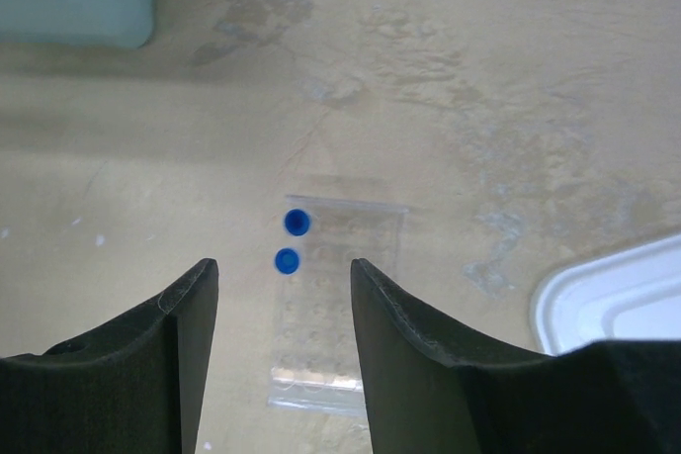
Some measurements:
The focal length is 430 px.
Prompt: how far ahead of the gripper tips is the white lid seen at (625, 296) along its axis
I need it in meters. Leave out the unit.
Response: 0.052

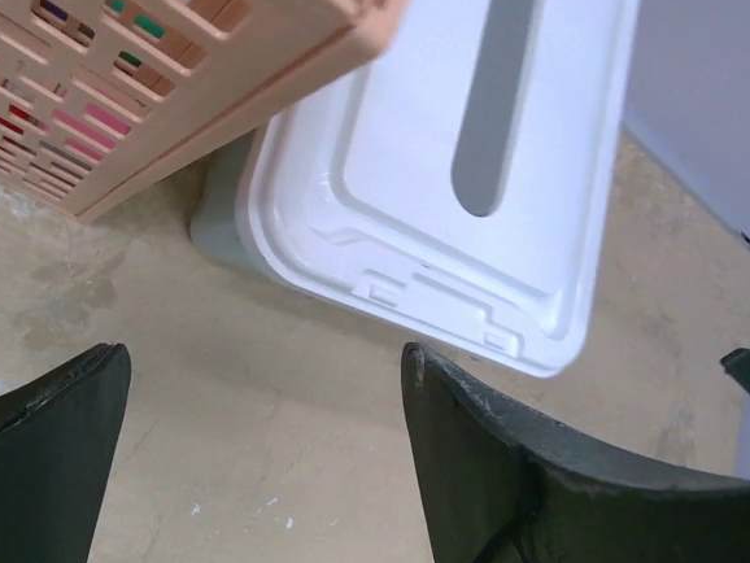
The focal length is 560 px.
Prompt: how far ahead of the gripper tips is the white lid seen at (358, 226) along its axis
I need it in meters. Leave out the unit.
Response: 0.086

